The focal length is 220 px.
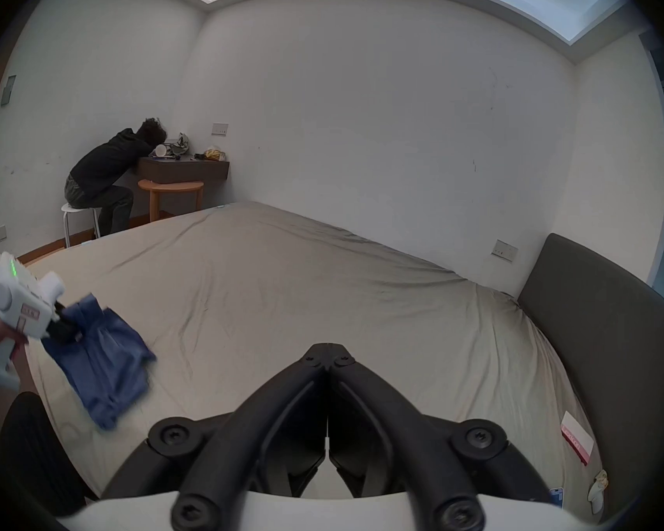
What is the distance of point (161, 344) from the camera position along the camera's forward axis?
0.359m

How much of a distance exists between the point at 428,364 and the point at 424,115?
123.2cm

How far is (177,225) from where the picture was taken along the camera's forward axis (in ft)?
2.803

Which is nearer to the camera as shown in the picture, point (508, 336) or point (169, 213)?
point (508, 336)

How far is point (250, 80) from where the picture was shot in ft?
3.825

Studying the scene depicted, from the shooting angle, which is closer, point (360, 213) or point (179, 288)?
point (179, 288)

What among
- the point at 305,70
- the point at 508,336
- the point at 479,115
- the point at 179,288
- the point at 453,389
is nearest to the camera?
the point at 453,389

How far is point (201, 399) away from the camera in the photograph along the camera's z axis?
0.993ft

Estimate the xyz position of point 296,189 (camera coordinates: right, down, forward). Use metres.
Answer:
(-0.230, -0.494, 1.378)

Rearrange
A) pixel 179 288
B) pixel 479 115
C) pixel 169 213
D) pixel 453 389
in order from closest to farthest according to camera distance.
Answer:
pixel 453 389 < pixel 179 288 < pixel 479 115 < pixel 169 213

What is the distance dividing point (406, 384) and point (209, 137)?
2.028 m

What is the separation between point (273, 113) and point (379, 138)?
0.744 meters

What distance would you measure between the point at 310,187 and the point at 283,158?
11.14 inches

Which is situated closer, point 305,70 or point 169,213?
point 305,70

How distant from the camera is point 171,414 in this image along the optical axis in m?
0.253

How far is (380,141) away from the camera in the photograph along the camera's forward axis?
44.22 inches

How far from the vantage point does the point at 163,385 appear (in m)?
0.289

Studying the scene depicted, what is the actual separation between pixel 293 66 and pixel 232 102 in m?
0.552

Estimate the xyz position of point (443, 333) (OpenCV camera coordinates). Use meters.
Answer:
(0.375, 0.231, 0.666)

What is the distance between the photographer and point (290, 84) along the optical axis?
3.665 feet

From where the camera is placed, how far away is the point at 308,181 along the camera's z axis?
1.335 meters

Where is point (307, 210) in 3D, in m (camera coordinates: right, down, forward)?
(-0.158, -0.357, 1.410)

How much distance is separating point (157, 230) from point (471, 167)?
1.629 m
